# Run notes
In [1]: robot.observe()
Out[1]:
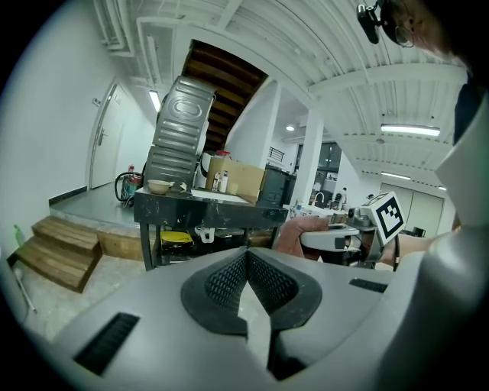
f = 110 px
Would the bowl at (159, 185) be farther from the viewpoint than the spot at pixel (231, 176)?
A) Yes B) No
B
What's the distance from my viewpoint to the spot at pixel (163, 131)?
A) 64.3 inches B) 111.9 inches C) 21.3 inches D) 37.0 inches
D
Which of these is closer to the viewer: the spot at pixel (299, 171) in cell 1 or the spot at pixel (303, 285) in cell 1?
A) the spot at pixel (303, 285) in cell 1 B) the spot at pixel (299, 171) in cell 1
A
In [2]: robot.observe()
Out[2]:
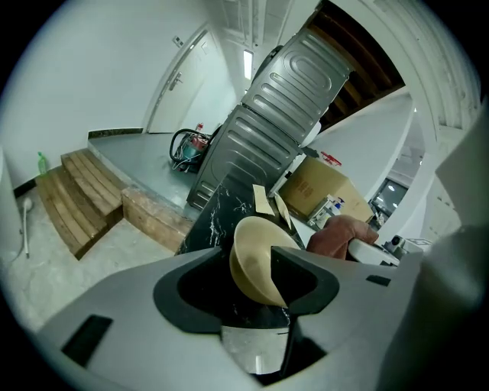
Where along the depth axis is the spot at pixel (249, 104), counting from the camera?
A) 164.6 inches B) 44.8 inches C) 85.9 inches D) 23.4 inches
D
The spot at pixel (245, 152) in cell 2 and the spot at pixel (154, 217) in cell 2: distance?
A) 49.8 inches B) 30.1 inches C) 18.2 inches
B
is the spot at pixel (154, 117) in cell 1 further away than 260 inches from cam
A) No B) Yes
A
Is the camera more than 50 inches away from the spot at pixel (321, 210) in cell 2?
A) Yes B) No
B
